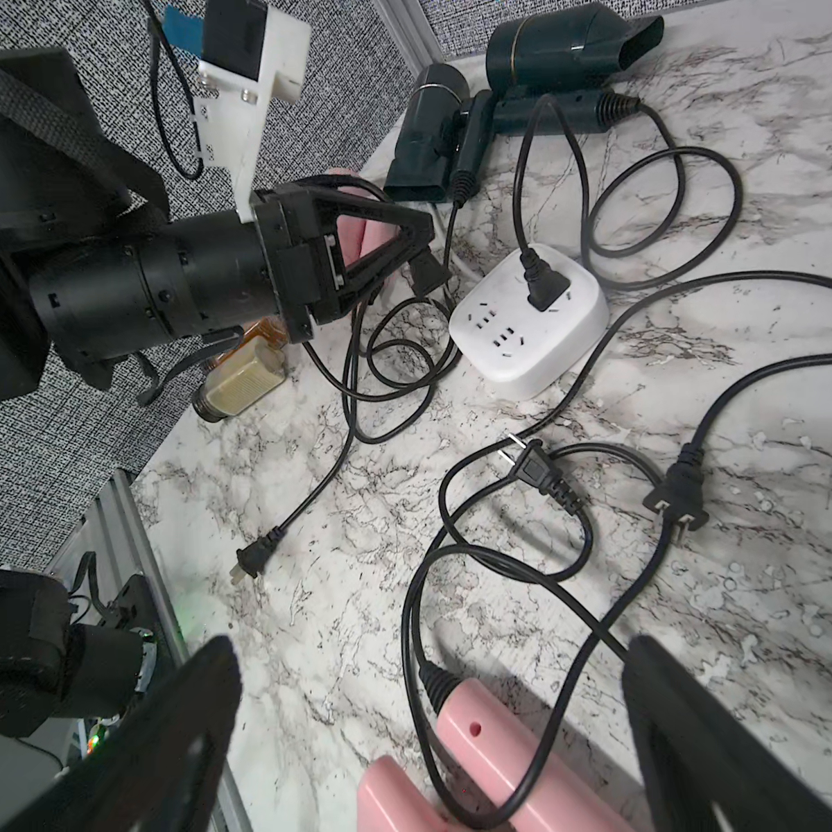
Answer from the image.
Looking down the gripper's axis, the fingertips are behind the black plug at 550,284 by 25.8 cm.
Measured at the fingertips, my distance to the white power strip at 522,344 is 25.2 cm.
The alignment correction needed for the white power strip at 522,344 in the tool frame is 5.9 cm to the right and 2.2 cm down.
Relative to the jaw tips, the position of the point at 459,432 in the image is higher.
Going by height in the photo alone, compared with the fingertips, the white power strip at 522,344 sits higher.
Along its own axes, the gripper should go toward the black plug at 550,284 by 7.7 cm to the right and 1.4 cm up.
